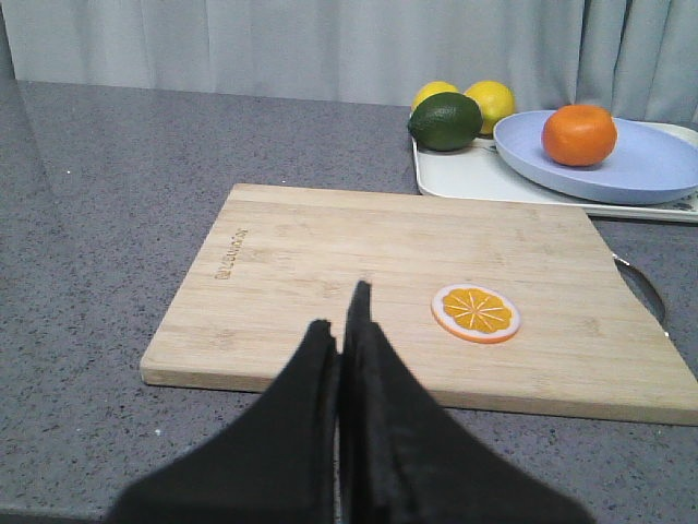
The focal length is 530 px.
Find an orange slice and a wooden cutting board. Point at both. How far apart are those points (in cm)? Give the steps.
Orange slice: pixel (471, 311), depth ≈ 35.9 cm
Wooden cutting board: pixel (285, 255), depth ≈ 41.1 cm
Difference across the image ≈ 13.6 cm
Depth difference = 41.1 - 35.9 = 5.2 cm
Straight-line distance = sqrt(difference across the image^2 + depth difference^2) = sqrt(13.6^2 + 5.2^2) = 14.6 cm
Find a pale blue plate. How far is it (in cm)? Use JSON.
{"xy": [650, 168], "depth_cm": 61.7}
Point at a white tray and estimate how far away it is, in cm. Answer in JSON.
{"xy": [473, 171], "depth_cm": 59.8}
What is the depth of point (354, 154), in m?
0.629
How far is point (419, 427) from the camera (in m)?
0.077
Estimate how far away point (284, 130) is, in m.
0.683
